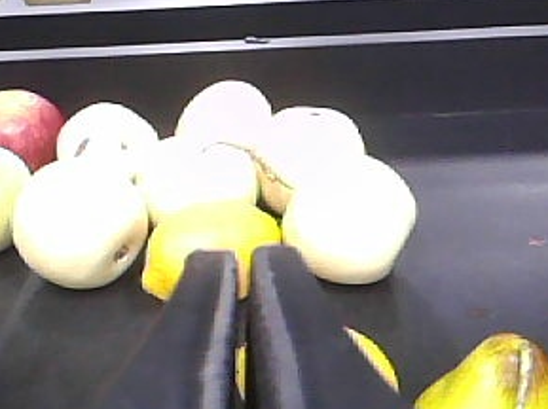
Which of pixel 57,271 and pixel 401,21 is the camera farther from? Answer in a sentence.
The farther one is pixel 401,21.

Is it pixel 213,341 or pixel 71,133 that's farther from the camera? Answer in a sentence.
That's pixel 71,133.

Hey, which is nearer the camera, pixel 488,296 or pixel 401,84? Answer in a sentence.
The nearer one is pixel 488,296.

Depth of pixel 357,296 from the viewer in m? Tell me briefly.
Roughly 0.600 metres from the viewpoint.

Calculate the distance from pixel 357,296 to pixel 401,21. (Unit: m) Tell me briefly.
Approximately 0.385 metres.

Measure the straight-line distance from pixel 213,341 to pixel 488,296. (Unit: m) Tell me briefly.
Looks like 0.523 metres.

